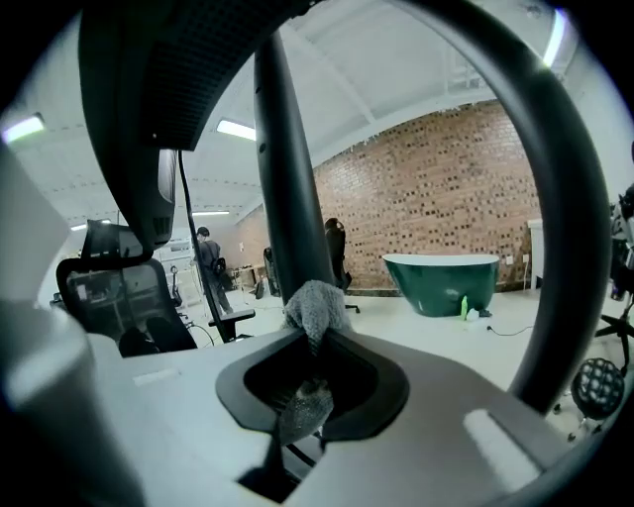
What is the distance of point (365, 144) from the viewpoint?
79.59 inches

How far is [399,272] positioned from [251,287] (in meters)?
4.378

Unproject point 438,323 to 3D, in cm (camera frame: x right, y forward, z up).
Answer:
(120.0, 117.8, -67.8)

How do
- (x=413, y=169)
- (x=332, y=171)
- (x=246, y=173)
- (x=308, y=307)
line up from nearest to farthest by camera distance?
(x=308, y=307) < (x=413, y=169) < (x=332, y=171) < (x=246, y=173)

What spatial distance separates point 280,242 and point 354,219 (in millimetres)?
2409

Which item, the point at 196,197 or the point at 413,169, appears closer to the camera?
the point at 413,169

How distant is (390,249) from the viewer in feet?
6.800

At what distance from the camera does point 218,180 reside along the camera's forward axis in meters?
2.965

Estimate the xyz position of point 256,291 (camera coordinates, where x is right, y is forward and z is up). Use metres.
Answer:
(-1.492, 3.439, -0.886)

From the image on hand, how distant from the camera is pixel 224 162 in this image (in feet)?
7.960

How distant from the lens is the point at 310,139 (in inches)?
89.70

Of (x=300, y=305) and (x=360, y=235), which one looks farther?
(x=360, y=235)

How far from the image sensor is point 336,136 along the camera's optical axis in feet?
7.322

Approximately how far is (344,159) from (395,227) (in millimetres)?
1438

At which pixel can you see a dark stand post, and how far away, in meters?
(287, 198), 0.108 meters

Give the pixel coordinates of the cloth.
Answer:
[314, 302]

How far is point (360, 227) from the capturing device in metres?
2.327

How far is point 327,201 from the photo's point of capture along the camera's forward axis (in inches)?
104.22

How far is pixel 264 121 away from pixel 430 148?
8.054ft
